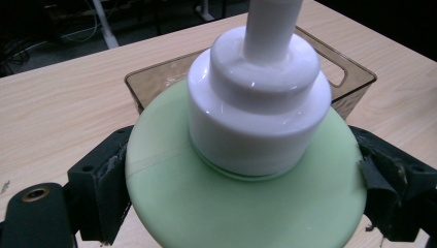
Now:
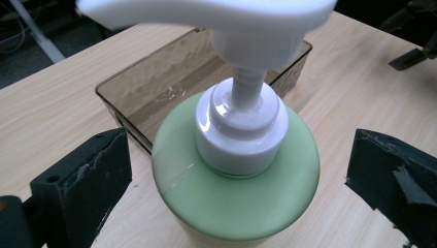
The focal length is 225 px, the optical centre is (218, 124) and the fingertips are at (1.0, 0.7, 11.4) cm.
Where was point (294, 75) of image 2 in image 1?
[347, 108]
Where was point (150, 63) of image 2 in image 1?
[188, 63]
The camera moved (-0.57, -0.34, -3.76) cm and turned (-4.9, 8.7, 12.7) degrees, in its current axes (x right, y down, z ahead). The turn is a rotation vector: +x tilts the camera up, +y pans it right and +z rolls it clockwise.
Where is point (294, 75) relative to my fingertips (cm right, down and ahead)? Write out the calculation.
Same point in image 1: (347, 108)
Lens distortion: small
With the camera's turn undone = (347, 108) rotated by (4.9, -8.7, -12.7) degrees = (298, 67)
Parallax in y = 67 - 75 = -8 px, too small to triangulate
Estimated depth: about 32.7 cm
Right of the camera = (x - centre x) * depth / focal length = (294 - 218) * 32.7 / 225 = 11.0 cm
Down from the camera = (y - centre y) * depth / focal length = (75 - 124) * 32.7 / 225 = -7.1 cm
From the fingertips = (right, down, depth) - fingertips = (11.0, -7.1, 32.7) - (1.0, 0.7, 11.4) = (10.0, -7.8, 21.3) cm
Between the fingers? no
